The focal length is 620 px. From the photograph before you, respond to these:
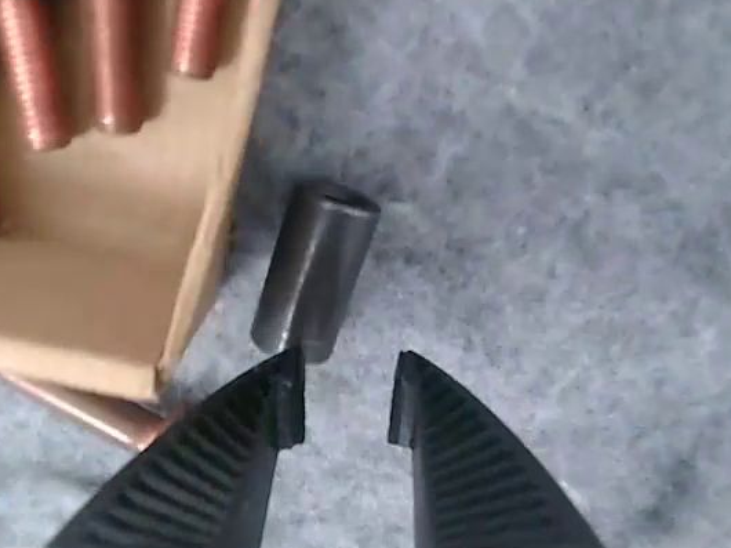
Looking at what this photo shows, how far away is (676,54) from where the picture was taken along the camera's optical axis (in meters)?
0.127

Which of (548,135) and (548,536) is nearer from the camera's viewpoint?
(548,536)

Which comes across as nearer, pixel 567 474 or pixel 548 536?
pixel 548 536

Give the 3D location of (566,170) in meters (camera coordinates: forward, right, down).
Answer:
(0.134, 0.042, -0.022)

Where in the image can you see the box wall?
[217,216]

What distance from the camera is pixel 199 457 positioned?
0.098m

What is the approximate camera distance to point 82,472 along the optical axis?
0.522 ft

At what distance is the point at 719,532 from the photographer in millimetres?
159

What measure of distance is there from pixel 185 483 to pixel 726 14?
13.1 centimetres

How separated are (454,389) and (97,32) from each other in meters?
0.096

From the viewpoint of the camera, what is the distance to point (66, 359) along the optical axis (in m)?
0.105

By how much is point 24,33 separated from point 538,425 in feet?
0.452

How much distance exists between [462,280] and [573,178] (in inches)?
1.25

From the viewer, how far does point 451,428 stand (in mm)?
106

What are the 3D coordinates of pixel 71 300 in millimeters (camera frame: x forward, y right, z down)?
(119, -57, 5)

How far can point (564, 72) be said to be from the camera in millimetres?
128

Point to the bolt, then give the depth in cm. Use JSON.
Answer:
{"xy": [101, 413], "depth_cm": 14.3}

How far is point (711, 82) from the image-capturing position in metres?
0.128

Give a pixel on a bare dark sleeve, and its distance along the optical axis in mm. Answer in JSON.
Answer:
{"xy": [316, 272], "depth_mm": 128}
